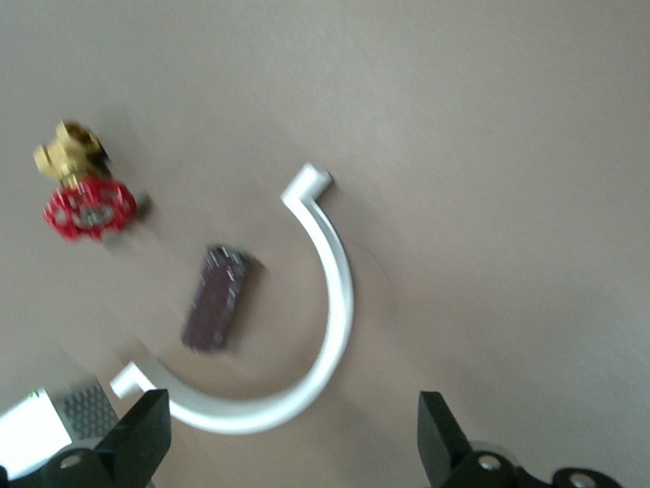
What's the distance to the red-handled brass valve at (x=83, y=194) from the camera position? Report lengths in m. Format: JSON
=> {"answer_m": 0.245}
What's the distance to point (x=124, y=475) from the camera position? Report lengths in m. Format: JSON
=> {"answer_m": 0.113}
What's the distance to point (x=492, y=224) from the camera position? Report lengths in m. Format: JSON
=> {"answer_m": 0.229}
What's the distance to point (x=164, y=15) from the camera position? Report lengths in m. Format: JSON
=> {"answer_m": 0.266}
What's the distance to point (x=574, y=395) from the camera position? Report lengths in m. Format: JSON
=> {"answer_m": 0.225}
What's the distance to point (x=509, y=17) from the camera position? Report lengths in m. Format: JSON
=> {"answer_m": 0.219}
